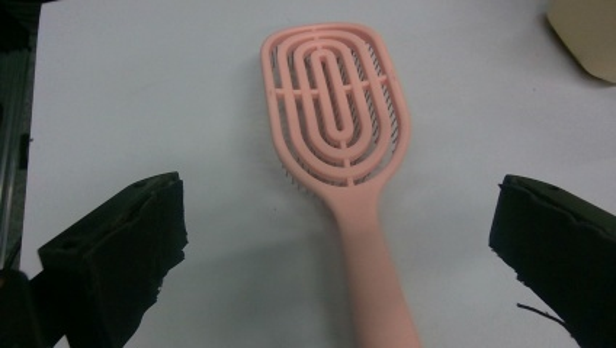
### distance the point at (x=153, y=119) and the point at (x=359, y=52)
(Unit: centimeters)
13.6 cm.

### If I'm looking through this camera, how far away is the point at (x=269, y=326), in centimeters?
15.6 cm.

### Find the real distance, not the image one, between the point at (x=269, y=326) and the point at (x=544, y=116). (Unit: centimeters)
21.0 cm.

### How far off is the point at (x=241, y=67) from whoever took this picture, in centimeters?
21.8 cm.

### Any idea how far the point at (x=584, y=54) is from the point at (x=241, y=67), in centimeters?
22.8 cm.

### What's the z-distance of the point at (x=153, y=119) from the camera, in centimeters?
20.2 cm.

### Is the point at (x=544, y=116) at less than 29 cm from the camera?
Yes.

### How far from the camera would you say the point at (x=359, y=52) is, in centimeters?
18.1 cm.

